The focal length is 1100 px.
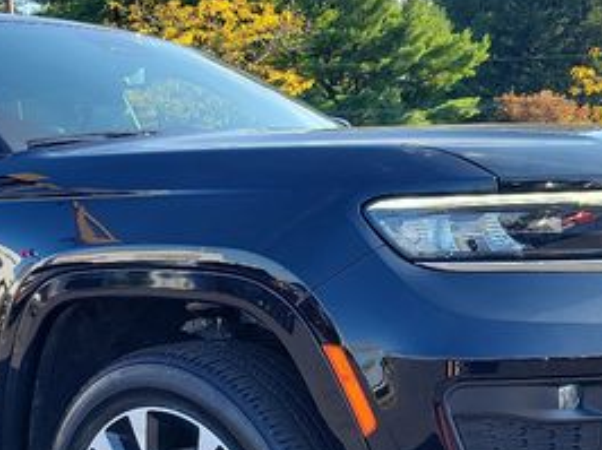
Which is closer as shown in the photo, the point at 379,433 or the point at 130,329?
the point at 379,433

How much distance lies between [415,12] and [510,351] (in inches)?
1665

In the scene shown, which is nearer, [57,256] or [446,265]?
[446,265]

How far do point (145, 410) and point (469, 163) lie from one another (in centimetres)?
91

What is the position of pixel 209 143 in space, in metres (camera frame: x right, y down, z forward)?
(-0.22, -0.19, 2.61)

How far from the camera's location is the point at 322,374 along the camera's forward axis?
215 cm

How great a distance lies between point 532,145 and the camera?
91.4 inches

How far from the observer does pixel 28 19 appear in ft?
12.0

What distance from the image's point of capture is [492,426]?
203 centimetres

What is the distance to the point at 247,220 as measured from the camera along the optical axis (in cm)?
228

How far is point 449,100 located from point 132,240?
4479 cm

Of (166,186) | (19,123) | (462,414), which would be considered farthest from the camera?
(19,123)

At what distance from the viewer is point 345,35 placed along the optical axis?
1606 inches

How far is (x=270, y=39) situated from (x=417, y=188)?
20653 millimetres

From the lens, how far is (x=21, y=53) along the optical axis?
3365mm

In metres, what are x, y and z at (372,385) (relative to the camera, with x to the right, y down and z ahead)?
(0.13, 0.30, 2.08)

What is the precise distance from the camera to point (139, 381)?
8.01 feet

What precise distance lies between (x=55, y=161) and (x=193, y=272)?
58 centimetres

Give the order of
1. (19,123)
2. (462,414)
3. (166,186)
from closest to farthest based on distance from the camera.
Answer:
1. (462,414)
2. (166,186)
3. (19,123)

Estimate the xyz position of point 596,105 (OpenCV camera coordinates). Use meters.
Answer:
(11.86, -4.75, 46.39)

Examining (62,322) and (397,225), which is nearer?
(397,225)

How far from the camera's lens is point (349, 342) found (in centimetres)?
210

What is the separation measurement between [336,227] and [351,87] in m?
39.5
